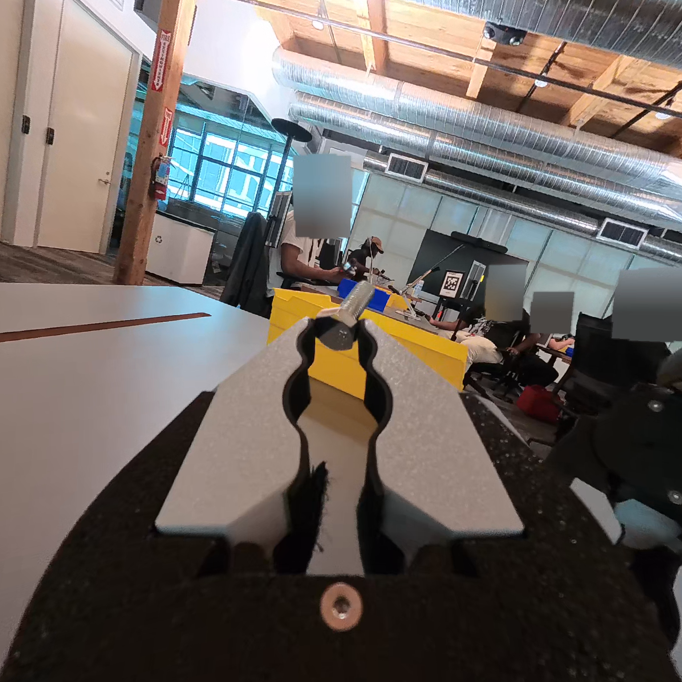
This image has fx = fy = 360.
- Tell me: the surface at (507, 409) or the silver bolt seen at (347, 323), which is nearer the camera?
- Looks like the silver bolt seen at (347, 323).
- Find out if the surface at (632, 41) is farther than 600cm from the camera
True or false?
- False
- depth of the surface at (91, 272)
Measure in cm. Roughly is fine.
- 357cm, roughly.
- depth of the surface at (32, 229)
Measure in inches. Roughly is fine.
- Maybe 147in.
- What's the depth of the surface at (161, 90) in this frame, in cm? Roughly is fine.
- Approximately 317cm.
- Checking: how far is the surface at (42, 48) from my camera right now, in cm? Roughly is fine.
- It's roughly 336cm from the lens.
